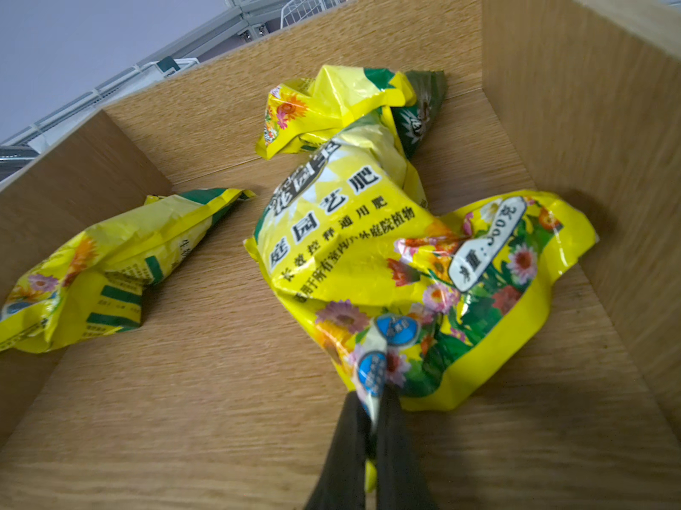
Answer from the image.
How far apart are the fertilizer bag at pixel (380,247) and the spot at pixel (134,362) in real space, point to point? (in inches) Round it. 6
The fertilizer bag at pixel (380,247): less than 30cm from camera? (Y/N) Y
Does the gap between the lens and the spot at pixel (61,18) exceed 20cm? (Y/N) Y
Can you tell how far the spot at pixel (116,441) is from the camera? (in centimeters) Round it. 15
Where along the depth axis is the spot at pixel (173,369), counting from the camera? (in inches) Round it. 6
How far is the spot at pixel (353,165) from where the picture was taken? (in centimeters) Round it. 12
